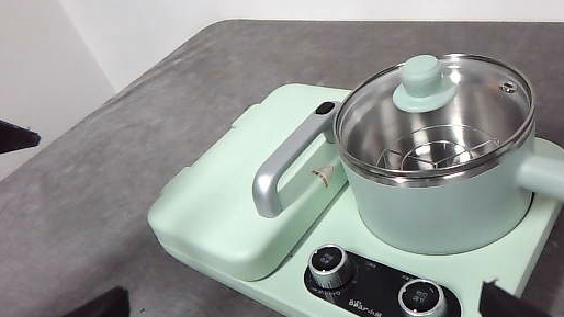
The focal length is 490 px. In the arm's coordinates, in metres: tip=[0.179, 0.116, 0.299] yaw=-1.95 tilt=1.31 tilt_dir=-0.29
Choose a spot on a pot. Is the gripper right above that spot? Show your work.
Pot: pixel (437, 201)
Going straight down, the gripper lands: below the picture
Offset right in the picture ≈ 0.051 m
Offset up in the picture ≈ 0.203 m
Picture right, in the arm's axes = (cos(yaw), sin(yaw)) = (cos(-1.95), sin(-1.95)) = (-0.370, -0.929)
Picture up, in the arm's axes = (-sin(yaw), cos(yaw)) = (0.929, -0.370)
Move = offset right * picture right + offset up * picture up = 0.051 * (-0.370, -0.929) + 0.203 * (0.929, -0.370) = (0.170, -0.122) m
Goal = tip + move = (0.179, 0.116) + (0.170, -0.122) = (0.349, -0.006) m
Distance to move = sqrt(0.170^2 + (-0.122)^2) = 0.209 m
Lined up (within 0.02 m)? 0.209 >= 0.02, so no
